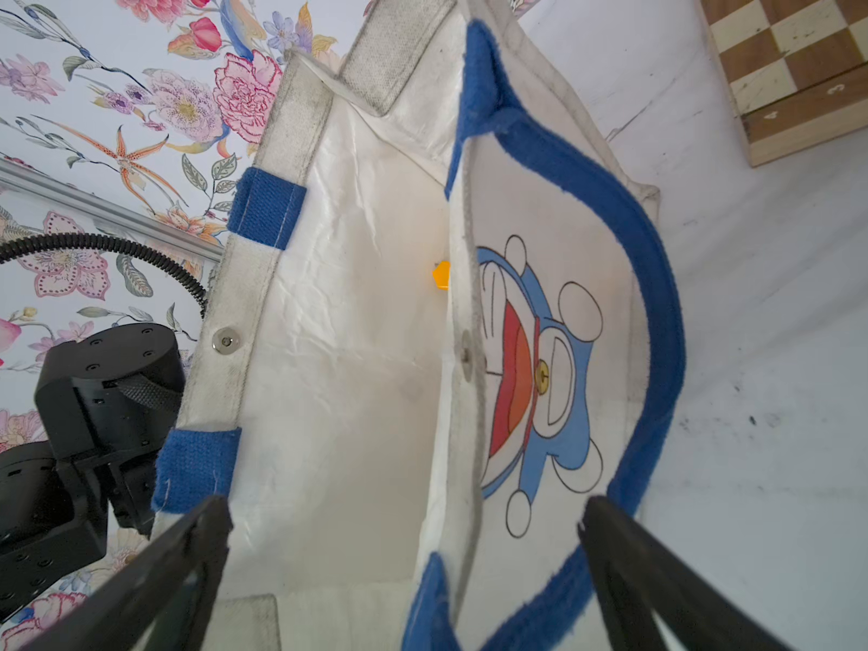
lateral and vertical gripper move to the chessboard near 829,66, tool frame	9.4 inches right, then 4.4 inches up
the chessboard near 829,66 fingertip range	12.5 inches
